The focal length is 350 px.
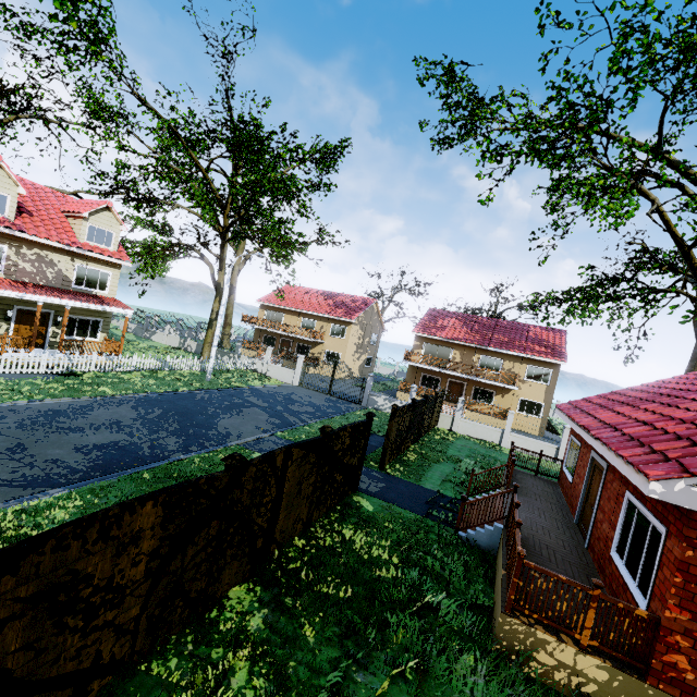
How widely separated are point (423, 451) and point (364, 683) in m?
12.5

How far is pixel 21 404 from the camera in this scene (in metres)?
12.8

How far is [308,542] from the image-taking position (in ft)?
26.2

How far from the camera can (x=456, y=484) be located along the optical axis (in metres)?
13.6

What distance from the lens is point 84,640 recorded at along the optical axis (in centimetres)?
383

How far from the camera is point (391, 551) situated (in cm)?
827

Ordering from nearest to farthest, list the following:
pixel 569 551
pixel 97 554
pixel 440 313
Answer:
pixel 97 554
pixel 569 551
pixel 440 313

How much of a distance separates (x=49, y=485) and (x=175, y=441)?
4203mm

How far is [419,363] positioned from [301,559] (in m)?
29.1

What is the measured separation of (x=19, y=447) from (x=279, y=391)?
1584cm

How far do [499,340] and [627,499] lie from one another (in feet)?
88.7

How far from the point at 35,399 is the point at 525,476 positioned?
19461 mm

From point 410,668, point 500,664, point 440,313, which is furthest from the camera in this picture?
point 440,313

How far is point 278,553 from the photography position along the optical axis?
742cm

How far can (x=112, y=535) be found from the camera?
388 cm

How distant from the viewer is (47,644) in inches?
138

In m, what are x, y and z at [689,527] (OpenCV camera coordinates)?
(4.89, 2.57, 5.00)

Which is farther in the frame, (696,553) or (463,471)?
(463,471)

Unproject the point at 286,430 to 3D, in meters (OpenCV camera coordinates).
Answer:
(-2.91, 3.89, 16.48)

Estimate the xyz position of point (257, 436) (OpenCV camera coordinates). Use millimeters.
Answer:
(-3892, 3752, 14914)

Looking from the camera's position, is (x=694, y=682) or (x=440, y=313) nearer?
(x=694, y=682)

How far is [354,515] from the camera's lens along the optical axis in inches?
379

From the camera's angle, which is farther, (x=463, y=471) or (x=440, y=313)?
(x=440, y=313)
